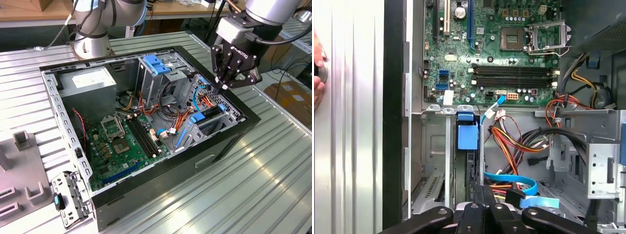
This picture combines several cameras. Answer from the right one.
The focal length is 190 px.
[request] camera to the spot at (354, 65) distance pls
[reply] 14.3 inches
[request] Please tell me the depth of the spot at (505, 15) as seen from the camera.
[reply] 13.6 inches
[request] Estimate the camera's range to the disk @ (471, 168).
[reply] 8.5 inches
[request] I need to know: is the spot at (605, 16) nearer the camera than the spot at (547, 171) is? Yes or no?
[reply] yes
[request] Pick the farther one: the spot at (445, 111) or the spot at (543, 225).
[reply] the spot at (445, 111)
